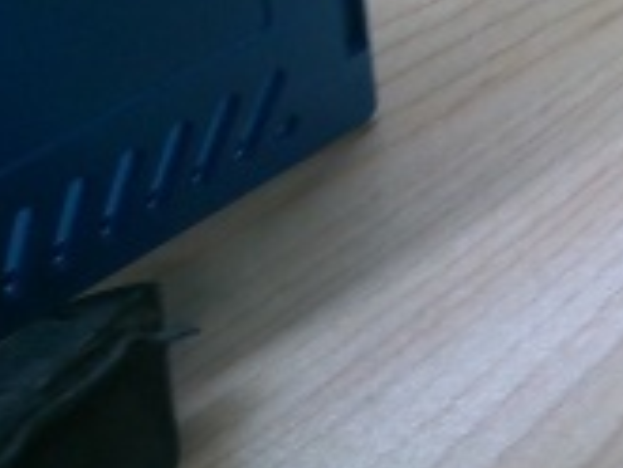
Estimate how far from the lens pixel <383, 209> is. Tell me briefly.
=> Somewhere near 111 millimeters.
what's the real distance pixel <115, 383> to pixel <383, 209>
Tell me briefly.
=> About 46 millimeters, straight-line.
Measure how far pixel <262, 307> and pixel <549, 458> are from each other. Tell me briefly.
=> roughly 40 millimeters
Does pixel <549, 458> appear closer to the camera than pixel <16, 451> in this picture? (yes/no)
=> No
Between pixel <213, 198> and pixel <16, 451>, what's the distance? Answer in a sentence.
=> That's roughly 54 millimeters.
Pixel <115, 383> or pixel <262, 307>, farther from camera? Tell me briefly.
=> Pixel <262, 307>, by depth.
